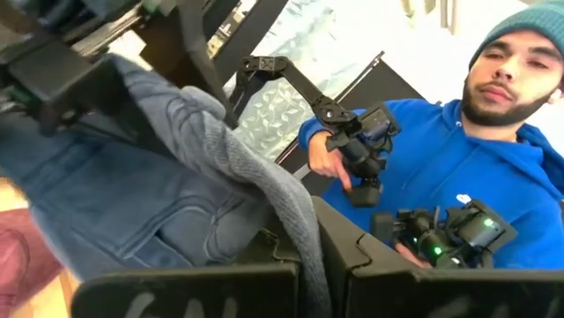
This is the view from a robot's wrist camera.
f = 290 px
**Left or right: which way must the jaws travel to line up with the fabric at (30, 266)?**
Left

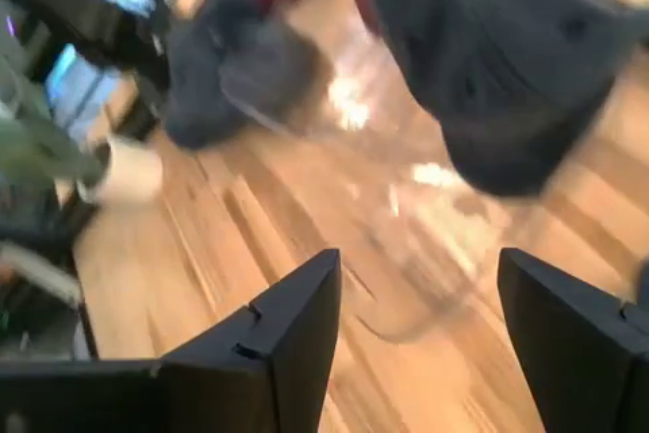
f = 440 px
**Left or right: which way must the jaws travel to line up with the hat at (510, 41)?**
Right

